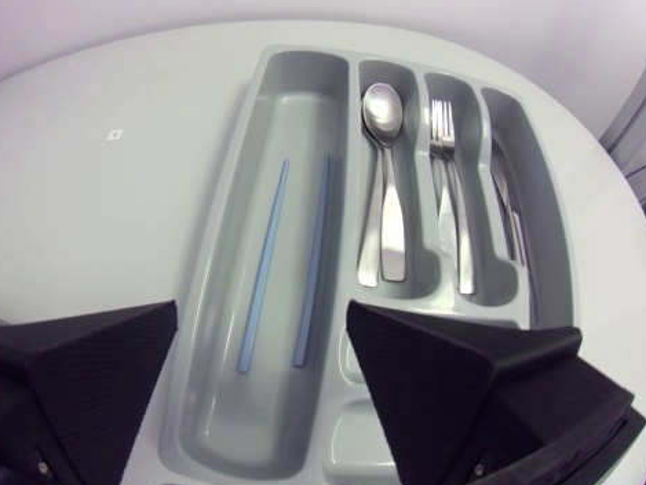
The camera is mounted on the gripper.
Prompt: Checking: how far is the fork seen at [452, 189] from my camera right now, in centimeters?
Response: ~26.7cm.

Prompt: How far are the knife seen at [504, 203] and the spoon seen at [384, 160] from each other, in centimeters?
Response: ~12.7cm.

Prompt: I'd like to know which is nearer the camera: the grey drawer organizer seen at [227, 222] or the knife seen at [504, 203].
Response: The grey drawer organizer.

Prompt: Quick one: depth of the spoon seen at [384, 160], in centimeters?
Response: ~27.1cm.

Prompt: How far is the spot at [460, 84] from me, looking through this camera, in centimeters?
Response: ~26.9cm.

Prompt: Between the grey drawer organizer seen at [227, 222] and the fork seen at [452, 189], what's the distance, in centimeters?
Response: ~19.7cm.

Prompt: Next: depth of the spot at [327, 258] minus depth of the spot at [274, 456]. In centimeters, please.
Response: ~6.4cm.

